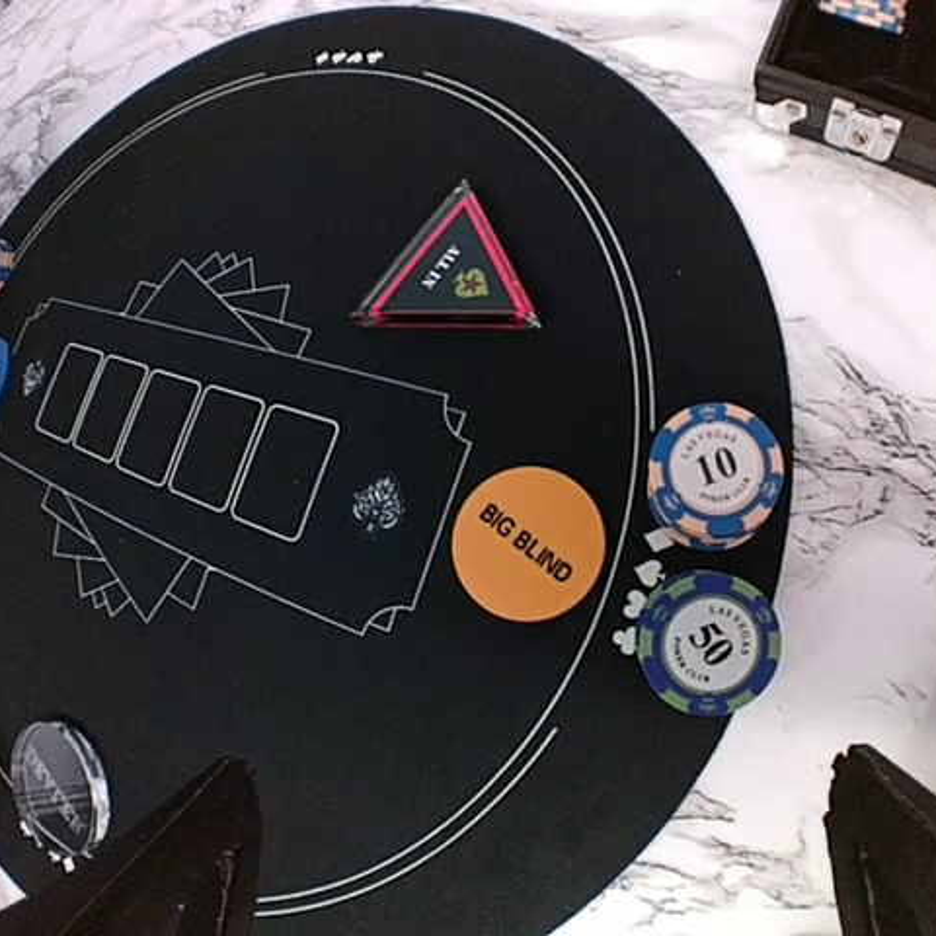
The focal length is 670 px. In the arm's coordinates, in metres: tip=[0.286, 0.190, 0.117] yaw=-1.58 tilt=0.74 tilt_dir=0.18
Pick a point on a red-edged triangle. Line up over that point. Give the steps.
Red-edged triangle: at (453, 277)
Going straight down, the gripper lands at: (601, 724)
Offset right in the picture ≈ -0.048 m
Offset up in the picture ≈ 0.153 m
Picture right, in the arm's axes = (cos(yaw), sin(yaw)) = (cos(-1.58), sin(-1.58)) = (-0.009, -1.000)
Picture up, in the arm's axes = (-sin(yaw), cos(yaw)) = (1.000, -0.009)
Move = offset right × picture right + offset up × picture up = -0.048 × (-0.009, -1.000) + 0.153 × (1.000, -0.009) = (0.153, 0.047) m
Target = tip + move = (0.286, 0.190) + (0.153, 0.047) = (0.439, 0.237) m
Distance to move = √(0.153² + 0.047²) = 0.160 m
Lined up already (within 0.02 m)? 0.160 ≥ 0.02, so no
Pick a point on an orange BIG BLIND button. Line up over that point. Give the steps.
Orange BIG BLIND button: at (527, 537)
Going straight down, the gripper lands at: (601, 724)
Offset right in the picture ≈ -0.022 m
Offset up in the picture ≈ 0.059 m
Picture right, in the arm's axes = (cos(yaw), sin(yaw)) = (cos(-1.58), sin(-1.58)) = (-0.009, -1.000)
Picture up, in the arm's axes = (-sin(yaw), cos(yaw)) = (1.000, -0.009)
Move = offset right × picture right + offset up × picture up = -0.022 × (-0.009, -1.000) + 0.059 × (1.000, -0.009) = (0.059, 0.021) m
Target = tip + move = (0.286, 0.190) + (0.059, 0.021) = (0.345, 0.211) m
Distance to move = √(0.059² + 0.021²) = 0.063 m
Lined up already (within 0.02 m)? 0.063 ≥ 0.02, so no
